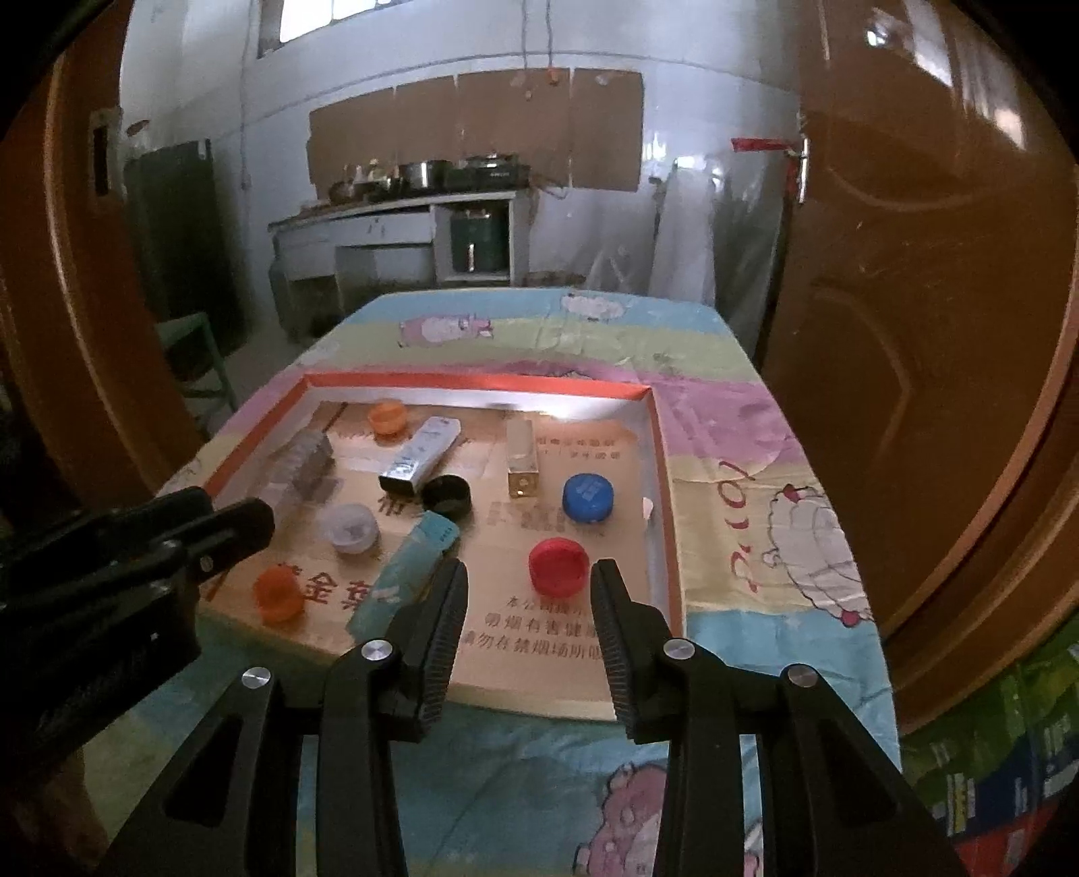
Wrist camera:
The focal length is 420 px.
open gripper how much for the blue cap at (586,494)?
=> 29 millimeters
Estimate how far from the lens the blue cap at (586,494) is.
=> 234 millimeters
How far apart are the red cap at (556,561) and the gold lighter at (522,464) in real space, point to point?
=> 65 millimeters
